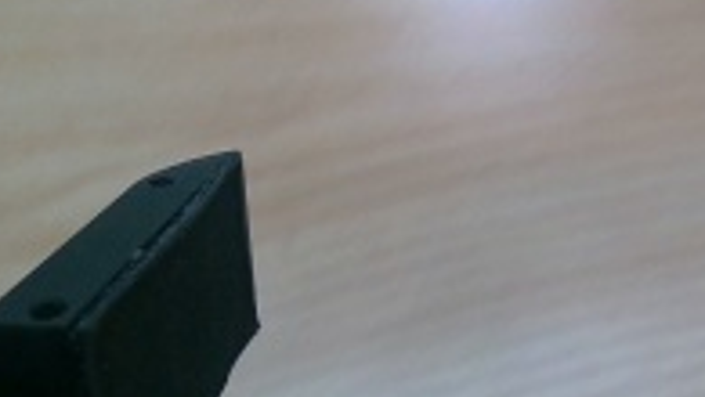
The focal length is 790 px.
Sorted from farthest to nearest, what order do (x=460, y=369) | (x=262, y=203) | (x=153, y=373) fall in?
(x=262, y=203) → (x=460, y=369) → (x=153, y=373)

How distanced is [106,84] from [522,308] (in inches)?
4.54

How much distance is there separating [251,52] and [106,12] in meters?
0.042

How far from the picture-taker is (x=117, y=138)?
0.635ft

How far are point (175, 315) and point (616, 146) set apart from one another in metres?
0.133

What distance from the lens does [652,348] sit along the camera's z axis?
152mm

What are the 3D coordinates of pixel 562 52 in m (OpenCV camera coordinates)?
(0.055, -0.039, 0.200)

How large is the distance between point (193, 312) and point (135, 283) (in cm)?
1.0

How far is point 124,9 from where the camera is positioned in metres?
0.221

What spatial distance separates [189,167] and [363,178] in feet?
0.318

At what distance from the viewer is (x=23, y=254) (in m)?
0.177

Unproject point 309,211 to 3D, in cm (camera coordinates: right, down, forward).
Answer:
(-0.9, 0.3, 17.8)

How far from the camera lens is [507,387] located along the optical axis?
15.1 cm

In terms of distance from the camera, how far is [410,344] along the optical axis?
6.21 inches

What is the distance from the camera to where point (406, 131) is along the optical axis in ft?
0.619

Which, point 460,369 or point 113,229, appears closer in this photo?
point 113,229

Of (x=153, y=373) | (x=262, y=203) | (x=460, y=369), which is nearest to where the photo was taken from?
(x=153, y=373)

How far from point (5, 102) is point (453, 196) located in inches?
4.30

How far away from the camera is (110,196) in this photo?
0.604ft

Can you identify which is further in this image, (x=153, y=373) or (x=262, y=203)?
(x=262, y=203)

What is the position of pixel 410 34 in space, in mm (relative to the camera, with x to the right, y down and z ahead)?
(16, -44, 208)

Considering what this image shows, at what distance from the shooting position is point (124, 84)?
20.4 centimetres

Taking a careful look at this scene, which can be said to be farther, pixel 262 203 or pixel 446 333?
pixel 262 203
